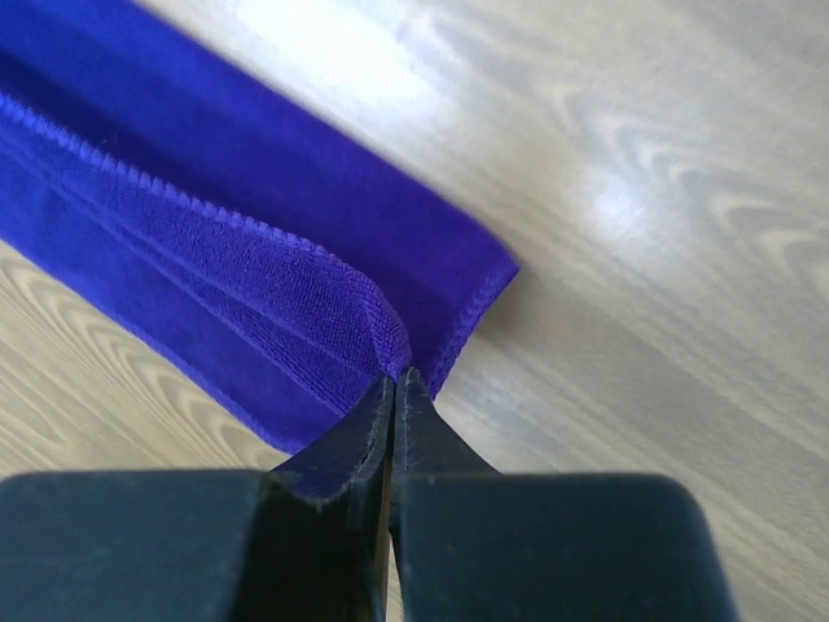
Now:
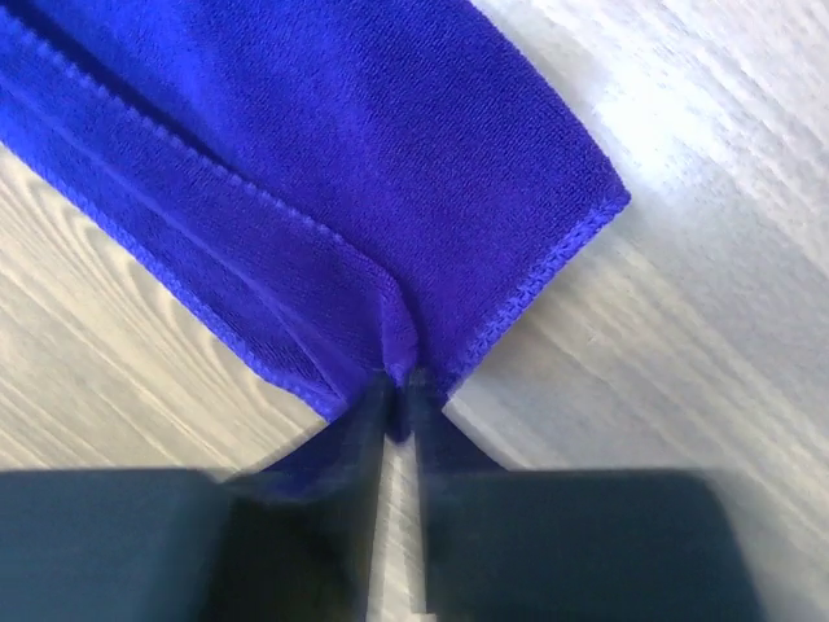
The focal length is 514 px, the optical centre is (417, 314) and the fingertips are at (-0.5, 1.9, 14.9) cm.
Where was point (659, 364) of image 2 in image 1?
[543, 415]
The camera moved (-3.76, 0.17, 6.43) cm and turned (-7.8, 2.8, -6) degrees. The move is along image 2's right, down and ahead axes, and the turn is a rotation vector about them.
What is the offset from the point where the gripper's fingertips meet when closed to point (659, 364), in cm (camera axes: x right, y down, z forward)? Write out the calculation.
Match in image 1: (543, 415)
Lens distortion: small
Corrected for the turn = (543, 415) rotated by (7.8, -2.8, 6) degrees = (507, 354)
Shift in x = 507 − 659 = -152 px
Pixels from centre = 507 − 417 = 90 px
Depth = (focal length × move right − pixels from centre × move ahead) ÷ shift = (514 × (-3.76) − 90 × 6.43) ÷ (-152) = (-1932.64 − 578.7) ÷ (-152) = -2511.34 ÷ (-152) = 16.5 cm
Right of the camera = (x − centre x) × depth ÷ focal length = (659 − 417) × 16.5 ÷ 514 = 7.8 cm
Down from the camera = (y − centre y) × depth ÷ focal length = (364 − 314) × 16.5 ÷ 514 = 1.6 cm
From the fingertips = (right, down, depth) − fingertips = (7.8, 1.6, 16.5) − (-0.5, 1.9, 14.9) = (8.3, -0.3, 1.6) cm
Between the fingers? no
